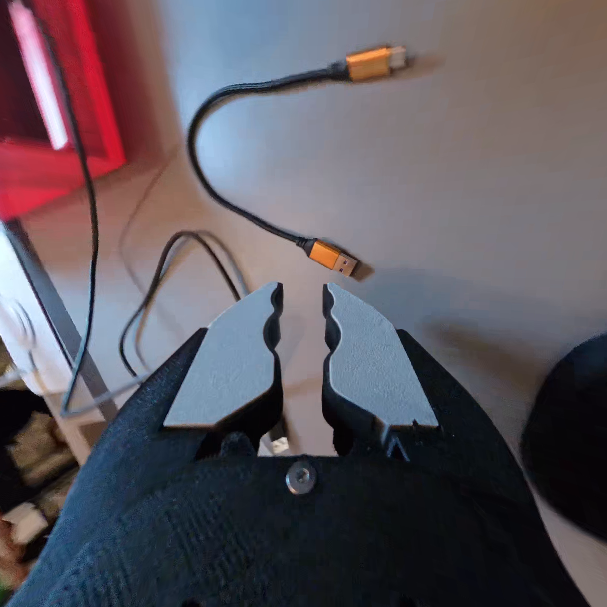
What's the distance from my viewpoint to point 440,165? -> The camera is 13.7 centimetres from point 440,165.
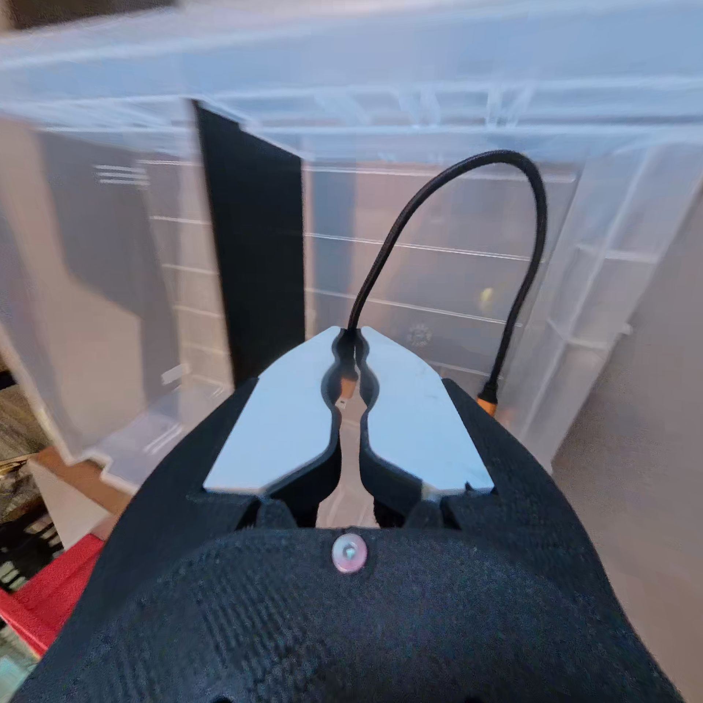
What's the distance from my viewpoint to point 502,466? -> The camera is 6.9 centimetres from point 502,466.
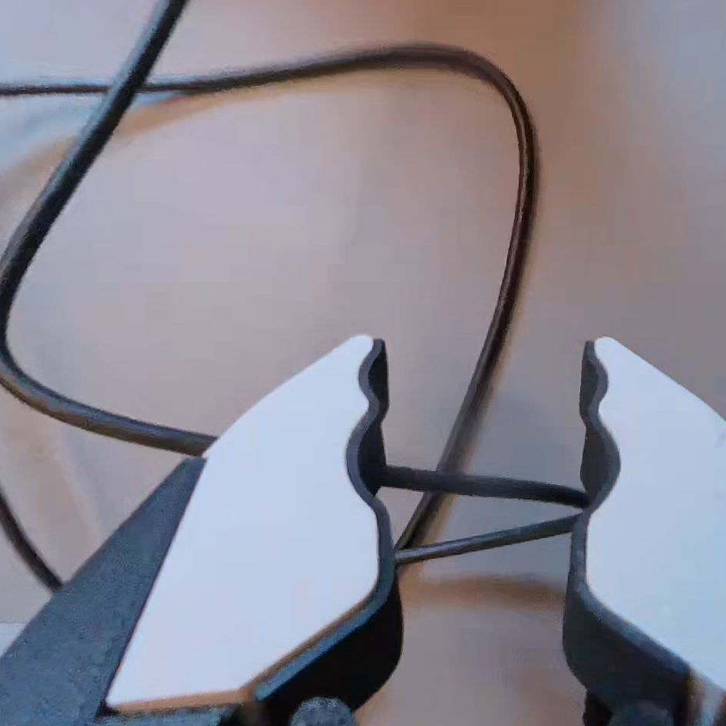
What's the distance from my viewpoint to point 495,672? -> The camera is 19.3 centimetres from point 495,672.
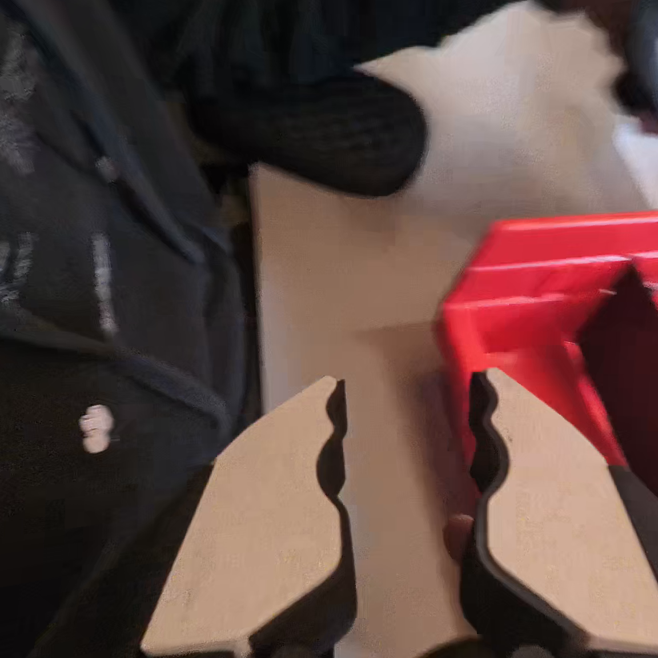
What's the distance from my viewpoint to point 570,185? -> The camera is 39.0 centimetres from point 570,185.
